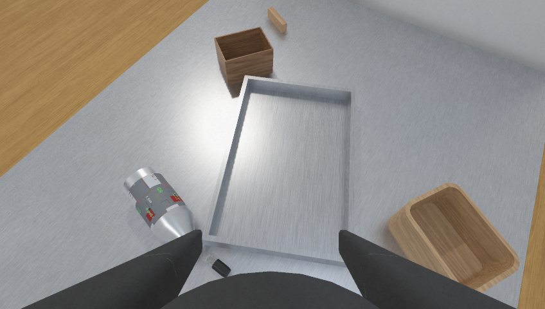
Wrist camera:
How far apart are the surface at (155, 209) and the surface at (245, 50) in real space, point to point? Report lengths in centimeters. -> 39.6
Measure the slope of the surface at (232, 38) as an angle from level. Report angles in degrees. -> 90
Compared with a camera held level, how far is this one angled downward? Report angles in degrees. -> 60
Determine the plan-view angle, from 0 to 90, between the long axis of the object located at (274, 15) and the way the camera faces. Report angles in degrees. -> 32
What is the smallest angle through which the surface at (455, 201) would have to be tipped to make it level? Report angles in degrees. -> 90
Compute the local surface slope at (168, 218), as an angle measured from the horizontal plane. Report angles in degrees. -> 3
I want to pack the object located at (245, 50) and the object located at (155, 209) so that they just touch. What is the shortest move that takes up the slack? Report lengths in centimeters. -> 23.3
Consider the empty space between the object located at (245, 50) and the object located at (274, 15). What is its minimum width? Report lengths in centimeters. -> 7.7
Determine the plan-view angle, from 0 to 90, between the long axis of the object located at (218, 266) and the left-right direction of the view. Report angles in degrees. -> 35
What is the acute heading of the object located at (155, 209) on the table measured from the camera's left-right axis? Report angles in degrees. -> 48
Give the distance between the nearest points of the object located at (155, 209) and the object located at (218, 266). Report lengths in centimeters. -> 1.6
